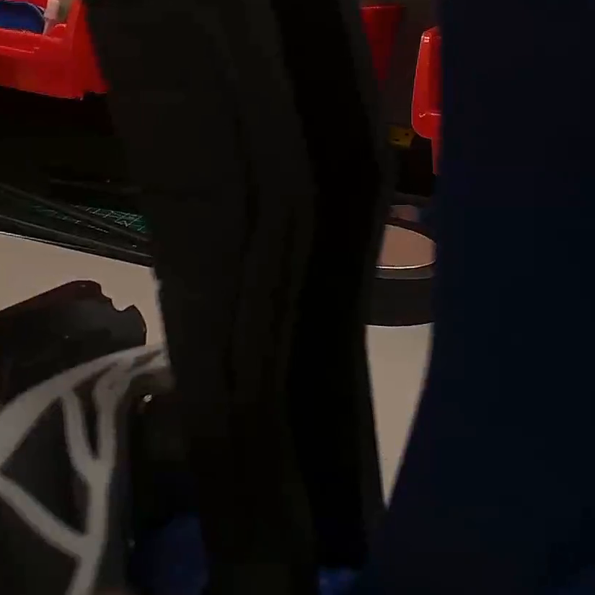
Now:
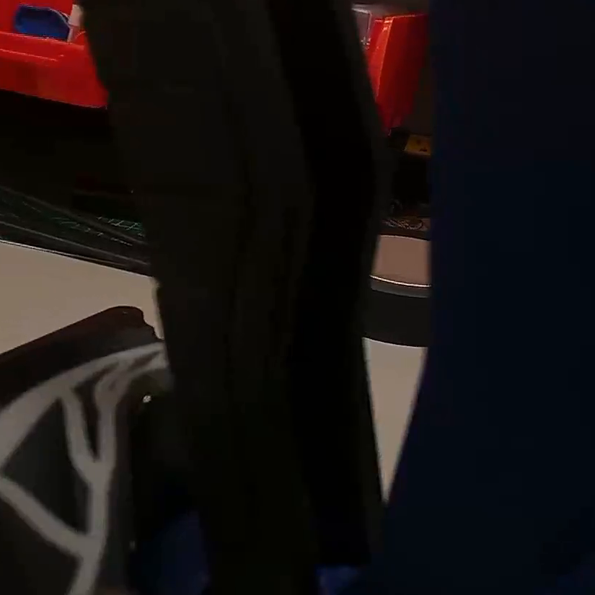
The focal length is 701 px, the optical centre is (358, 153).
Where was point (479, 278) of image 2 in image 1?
on the gripper
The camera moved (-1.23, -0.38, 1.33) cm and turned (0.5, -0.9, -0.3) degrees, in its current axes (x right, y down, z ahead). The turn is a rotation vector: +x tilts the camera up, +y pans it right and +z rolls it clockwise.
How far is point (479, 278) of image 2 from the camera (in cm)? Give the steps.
Same point in image 1: it moves with the camera, so can't triangulate
Depth: about 6.8 cm
